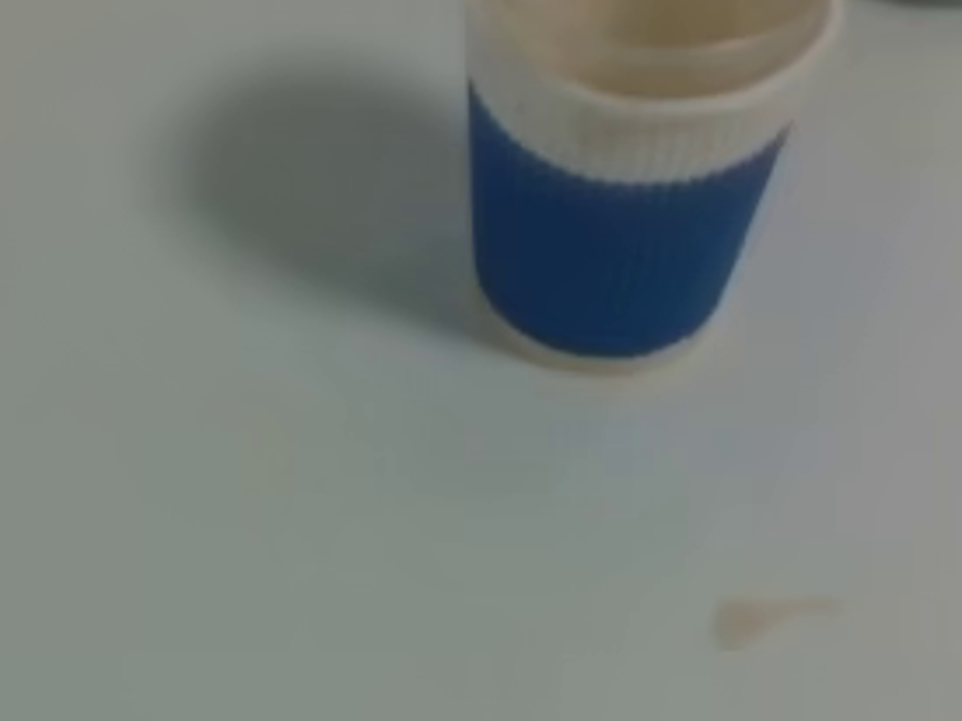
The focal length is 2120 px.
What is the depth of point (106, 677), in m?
0.43
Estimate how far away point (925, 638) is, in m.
0.43
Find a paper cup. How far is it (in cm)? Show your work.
Pixel: (655, 8)
Endpoints: (470, 80), (809, 80)
Size in the image = 809 − 470 = 339 px
True size ≈ 6.7 cm
Depth = focal length × true size ÷ size in the image = 2120 × 6.7 ÷ 339 = 41.9 cm
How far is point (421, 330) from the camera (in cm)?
49.9
